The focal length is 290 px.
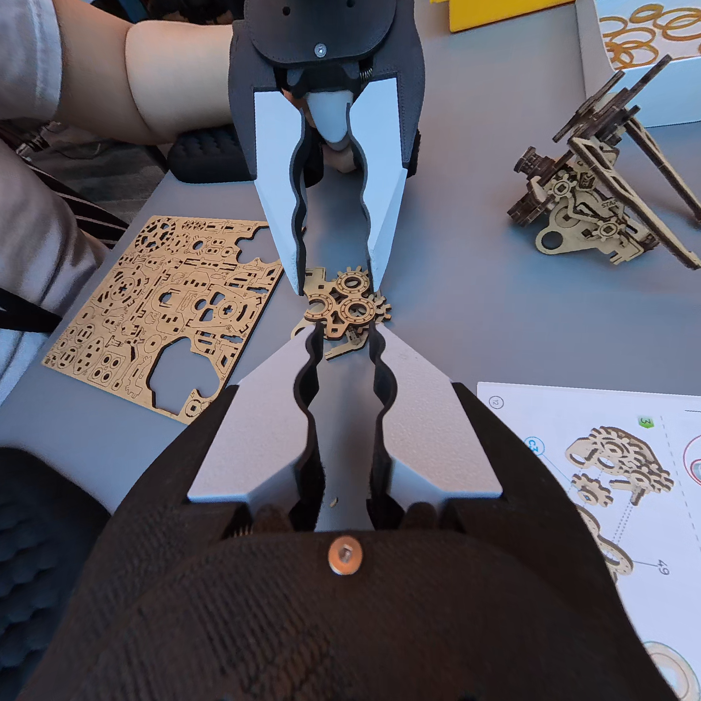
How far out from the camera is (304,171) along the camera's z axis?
0.648 ft

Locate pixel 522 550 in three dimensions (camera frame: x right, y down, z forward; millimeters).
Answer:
(32, 37, 54)

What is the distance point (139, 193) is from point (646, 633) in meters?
2.479

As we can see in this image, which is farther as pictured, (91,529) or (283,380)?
(91,529)

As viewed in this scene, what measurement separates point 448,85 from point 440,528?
34.6 cm

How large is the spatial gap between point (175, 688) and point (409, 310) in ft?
0.540

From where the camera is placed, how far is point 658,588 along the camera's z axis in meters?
0.101

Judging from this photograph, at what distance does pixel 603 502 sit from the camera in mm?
116

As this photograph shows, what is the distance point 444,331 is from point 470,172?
13.0cm

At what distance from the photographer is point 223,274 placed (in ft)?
0.757

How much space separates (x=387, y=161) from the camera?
0.151 m

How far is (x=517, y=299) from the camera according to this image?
0.162 m

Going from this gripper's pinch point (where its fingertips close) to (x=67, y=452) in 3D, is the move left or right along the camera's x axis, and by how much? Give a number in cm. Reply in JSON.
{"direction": "left", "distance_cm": 18.8}

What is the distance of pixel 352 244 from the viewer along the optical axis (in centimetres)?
21.1

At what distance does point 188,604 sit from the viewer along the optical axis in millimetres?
45

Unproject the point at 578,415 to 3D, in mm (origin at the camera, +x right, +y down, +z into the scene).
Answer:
(102, 29, 131)

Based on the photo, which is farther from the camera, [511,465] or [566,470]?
[566,470]

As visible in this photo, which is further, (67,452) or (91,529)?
(67,452)

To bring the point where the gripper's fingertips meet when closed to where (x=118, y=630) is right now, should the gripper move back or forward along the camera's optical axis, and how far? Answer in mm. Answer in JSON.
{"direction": "back", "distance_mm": 111}

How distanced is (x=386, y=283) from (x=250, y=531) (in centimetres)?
15.6

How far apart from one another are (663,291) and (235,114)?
0.234 meters

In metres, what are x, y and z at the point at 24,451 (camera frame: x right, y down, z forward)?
(-0.228, 0.070, 0.205)

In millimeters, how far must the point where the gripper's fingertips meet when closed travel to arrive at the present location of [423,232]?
96

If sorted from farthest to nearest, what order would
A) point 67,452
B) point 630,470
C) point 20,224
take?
point 20,224, point 67,452, point 630,470

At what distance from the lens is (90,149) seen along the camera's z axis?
7.271ft

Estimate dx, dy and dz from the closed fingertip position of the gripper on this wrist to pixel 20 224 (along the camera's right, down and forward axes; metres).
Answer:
(-0.272, -0.091, 0.091)

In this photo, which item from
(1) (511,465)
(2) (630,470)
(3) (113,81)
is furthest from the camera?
(3) (113,81)
